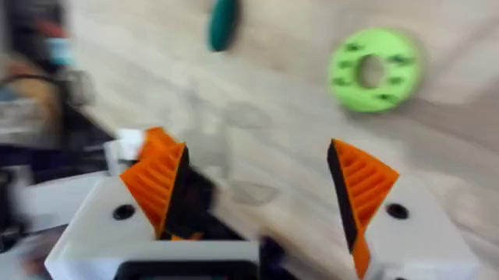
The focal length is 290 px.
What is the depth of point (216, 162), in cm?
53.1
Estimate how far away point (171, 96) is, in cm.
56.4
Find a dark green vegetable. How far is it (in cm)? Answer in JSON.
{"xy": [224, 15], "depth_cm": 40.5}
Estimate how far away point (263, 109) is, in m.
0.431
